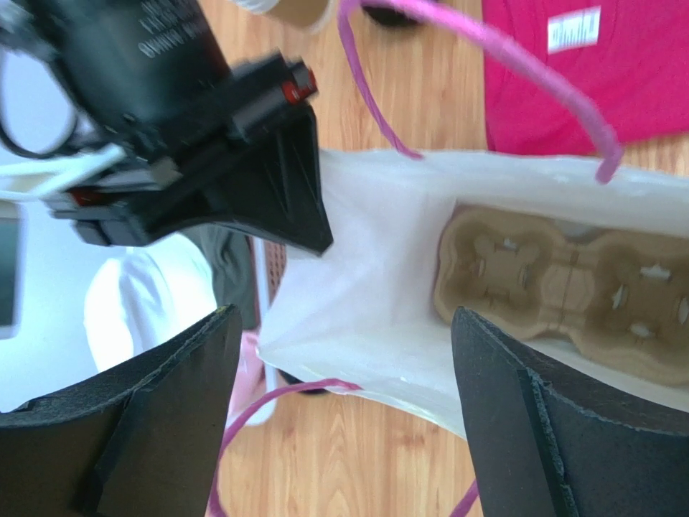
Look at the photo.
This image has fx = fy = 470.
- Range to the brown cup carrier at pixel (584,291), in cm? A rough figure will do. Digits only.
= 37
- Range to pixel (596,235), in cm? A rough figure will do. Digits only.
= 38
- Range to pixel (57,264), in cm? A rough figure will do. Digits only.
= 60
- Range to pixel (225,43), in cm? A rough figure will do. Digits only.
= 72
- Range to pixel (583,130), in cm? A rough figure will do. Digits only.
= 38
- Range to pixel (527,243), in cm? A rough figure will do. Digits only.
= 40
